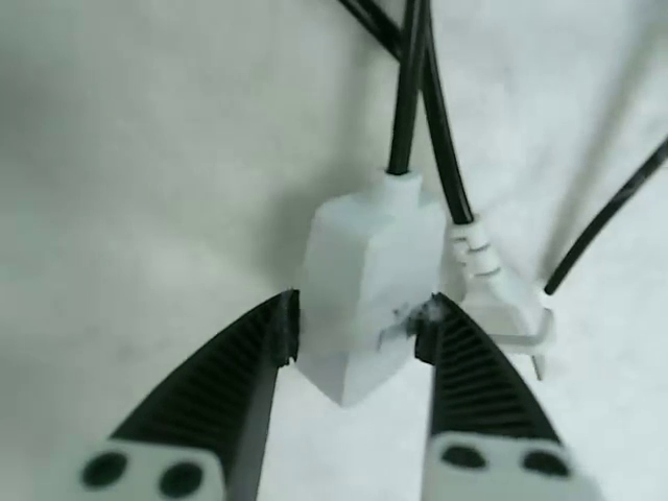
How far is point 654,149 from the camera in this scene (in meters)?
0.102

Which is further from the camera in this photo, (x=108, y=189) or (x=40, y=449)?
(x=40, y=449)

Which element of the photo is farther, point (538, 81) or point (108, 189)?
point (108, 189)

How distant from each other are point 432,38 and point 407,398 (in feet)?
0.367

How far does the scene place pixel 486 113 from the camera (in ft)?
0.352

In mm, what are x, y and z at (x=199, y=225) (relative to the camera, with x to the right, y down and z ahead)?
(-35, -5, 130)

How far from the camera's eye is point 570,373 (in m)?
0.147

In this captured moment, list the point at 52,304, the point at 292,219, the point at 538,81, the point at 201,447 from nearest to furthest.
the point at 201,447 → the point at 538,81 → the point at 292,219 → the point at 52,304

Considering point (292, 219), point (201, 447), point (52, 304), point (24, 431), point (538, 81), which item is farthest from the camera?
point (24, 431)

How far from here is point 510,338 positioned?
0.124m

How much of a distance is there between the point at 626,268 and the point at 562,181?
0.111 feet

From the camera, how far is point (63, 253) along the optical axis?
13.7cm

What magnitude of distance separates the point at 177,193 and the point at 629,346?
0.448 ft

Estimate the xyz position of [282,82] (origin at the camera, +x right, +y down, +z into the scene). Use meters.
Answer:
(-0.010, -0.037, 0.108)

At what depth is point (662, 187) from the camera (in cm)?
11.4

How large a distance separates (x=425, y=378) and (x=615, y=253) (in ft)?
0.216

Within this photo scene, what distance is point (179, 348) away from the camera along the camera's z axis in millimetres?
153

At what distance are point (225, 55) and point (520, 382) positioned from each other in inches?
3.69

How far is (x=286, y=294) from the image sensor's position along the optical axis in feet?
0.410

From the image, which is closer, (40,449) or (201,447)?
(201,447)

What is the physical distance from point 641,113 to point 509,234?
0.128ft

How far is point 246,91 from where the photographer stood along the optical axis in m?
0.111

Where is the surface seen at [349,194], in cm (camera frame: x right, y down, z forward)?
(0.5, -1.2, 11.1)
